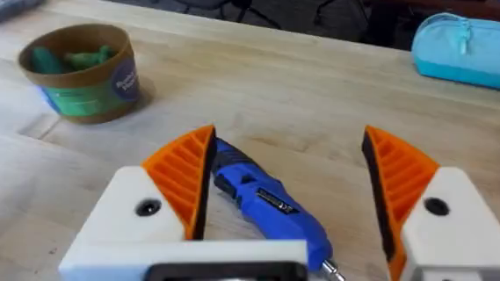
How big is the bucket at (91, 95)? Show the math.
Real size ≈ 16.3 cm
Edges: (69, 26), (89, 123)
Apparent size = √((89 − 69)² + (123 − 26)²) = 99 px
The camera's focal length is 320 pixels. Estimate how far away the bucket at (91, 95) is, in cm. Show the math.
Depth = focal length × real size ÷ apparent size = 320 × 16.3 ÷ 99 = 52.7 cm
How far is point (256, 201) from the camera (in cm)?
36.6
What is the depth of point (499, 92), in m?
0.578
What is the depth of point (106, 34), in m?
0.546
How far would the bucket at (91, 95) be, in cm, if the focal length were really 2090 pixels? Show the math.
Depth = focal length × real size ÷ apparent size = 2090 × 16.3 ÷ 99 = 344.1 cm
